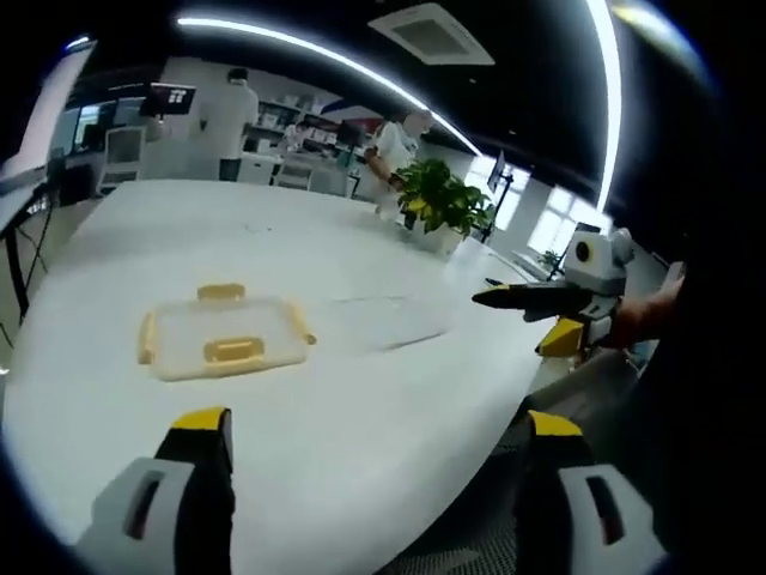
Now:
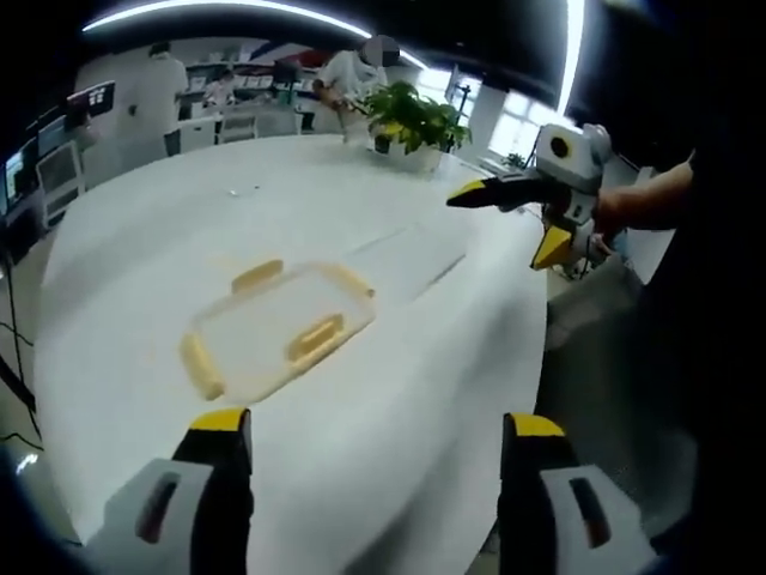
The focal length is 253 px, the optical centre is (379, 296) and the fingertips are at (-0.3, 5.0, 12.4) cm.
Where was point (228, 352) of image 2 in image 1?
[171, 338]
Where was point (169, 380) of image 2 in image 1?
[122, 336]
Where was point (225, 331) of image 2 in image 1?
[177, 323]
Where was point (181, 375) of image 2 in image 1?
[131, 337]
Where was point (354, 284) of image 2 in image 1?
[298, 326]
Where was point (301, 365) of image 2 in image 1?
[213, 369]
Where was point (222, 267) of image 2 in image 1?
[204, 280]
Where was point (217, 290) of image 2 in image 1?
[190, 292]
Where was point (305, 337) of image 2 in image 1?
[222, 345]
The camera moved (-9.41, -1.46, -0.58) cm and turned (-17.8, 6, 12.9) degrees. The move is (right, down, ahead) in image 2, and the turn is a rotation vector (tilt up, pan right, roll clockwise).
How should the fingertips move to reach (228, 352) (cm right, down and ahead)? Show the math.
In image 1: (171, 338)
Lens distortion: too large to triangulate
Depth ~ 19.0 cm
Right of the camera ~ -13.2 cm
Down from the camera ~ 4.9 cm
Offset = (right, down, depth) - fingertips = (-13.2, 4.9, 19.0) - (-0.3, 5.0, 12.4) = (-12.9, -0.1, 6.6) cm
Between the fingers? no
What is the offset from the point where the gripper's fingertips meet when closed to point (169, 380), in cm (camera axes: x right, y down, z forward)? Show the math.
In image 1: (122, 336)
Lens distortion: too large to triangulate
Depth ~ 15.1 cm
Right of the camera ~ -18.0 cm
Down from the camera ~ 7.1 cm
Offset = (right, down, depth) - fingertips = (-18.0, 7.1, 15.1) - (-0.3, 5.0, 12.4) = (-17.7, 2.1, 2.7) cm
Between the fingers? no
